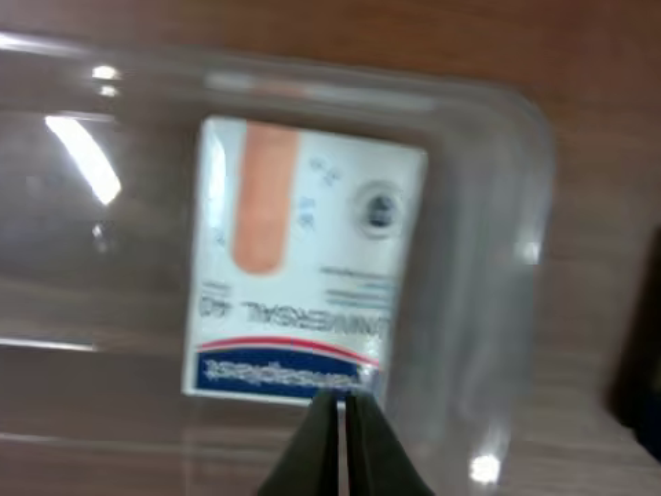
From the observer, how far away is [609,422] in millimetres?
224

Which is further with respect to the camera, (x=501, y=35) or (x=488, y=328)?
(x=488, y=328)

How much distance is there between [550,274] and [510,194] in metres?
0.04

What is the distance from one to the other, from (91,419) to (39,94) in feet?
0.50

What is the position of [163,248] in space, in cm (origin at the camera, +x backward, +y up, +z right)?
(-21.0, 0.0, -7.7)

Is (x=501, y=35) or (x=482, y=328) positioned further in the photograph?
(x=482, y=328)

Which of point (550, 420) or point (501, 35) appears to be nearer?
point (501, 35)

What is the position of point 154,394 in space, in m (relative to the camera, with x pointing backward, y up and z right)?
(-0.222, -0.071, -0.085)

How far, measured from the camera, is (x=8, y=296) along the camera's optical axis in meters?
0.21

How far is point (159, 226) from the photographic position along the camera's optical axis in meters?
0.21

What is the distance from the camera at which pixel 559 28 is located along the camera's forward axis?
0.636 ft

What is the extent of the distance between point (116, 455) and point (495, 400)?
0.19 m

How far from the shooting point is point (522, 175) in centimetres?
20.4

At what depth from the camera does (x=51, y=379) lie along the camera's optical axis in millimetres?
220

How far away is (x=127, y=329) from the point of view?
216mm

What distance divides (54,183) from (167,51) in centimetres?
7.8

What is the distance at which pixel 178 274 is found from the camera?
0.696 ft

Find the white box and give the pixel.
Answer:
(303, 262)
